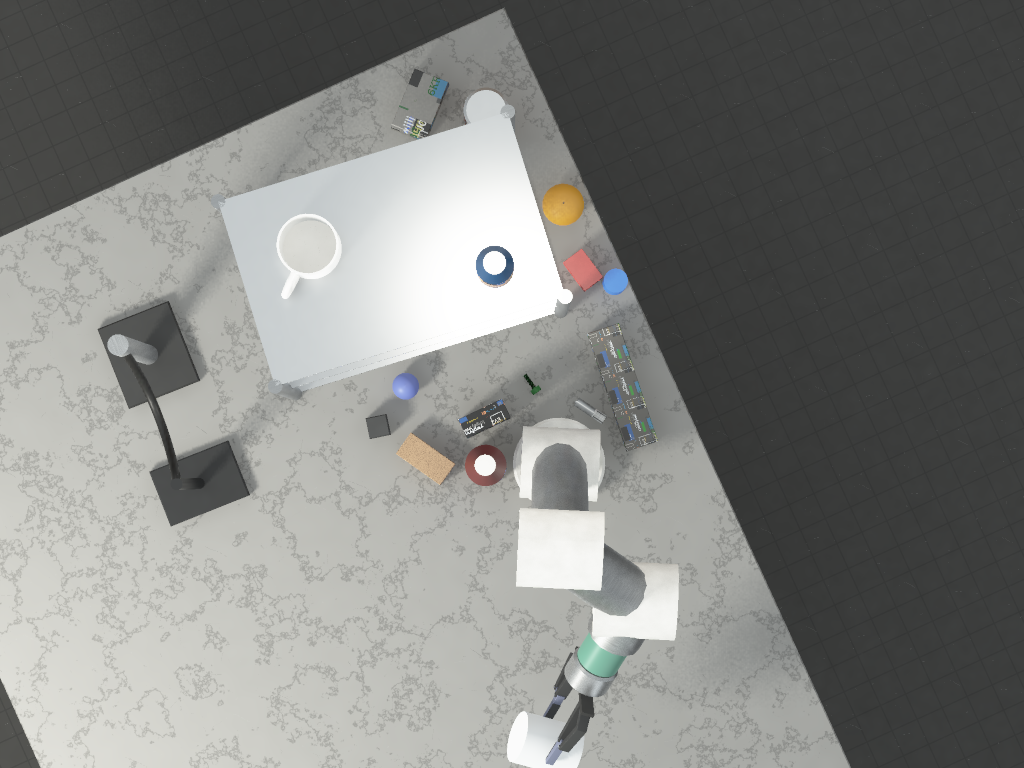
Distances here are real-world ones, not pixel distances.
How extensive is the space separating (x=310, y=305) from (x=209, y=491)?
51.2 cm

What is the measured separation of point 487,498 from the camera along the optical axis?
4937 millimetres

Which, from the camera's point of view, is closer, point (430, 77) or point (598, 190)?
point (430, 77)

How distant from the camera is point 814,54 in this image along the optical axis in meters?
5.68

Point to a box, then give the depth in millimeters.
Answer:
(425, 458), 4913 millimeters

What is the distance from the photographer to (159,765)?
492.7 centimetres

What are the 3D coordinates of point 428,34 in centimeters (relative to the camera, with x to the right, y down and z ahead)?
(-14.3, -59.7, 567.8)

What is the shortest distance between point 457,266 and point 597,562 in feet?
1.52

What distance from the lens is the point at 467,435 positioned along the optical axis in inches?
191.20

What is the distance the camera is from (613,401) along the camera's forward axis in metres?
4.90

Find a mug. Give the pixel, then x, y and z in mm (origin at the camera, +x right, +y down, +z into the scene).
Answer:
[539, 742], at (39, 505, 4677)

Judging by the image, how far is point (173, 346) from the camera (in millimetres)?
4928

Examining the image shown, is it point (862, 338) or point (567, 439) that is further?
point (862, 338)

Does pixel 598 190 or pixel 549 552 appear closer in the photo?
pixel 549 552

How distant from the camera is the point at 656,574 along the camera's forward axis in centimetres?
451.2

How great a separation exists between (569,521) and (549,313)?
24.65 inches

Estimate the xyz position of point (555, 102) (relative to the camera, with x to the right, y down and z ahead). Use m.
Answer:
(0.074, -0.481, 5.675)

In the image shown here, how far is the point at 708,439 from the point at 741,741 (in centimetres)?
85.1

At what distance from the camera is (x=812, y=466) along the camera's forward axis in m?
5.66
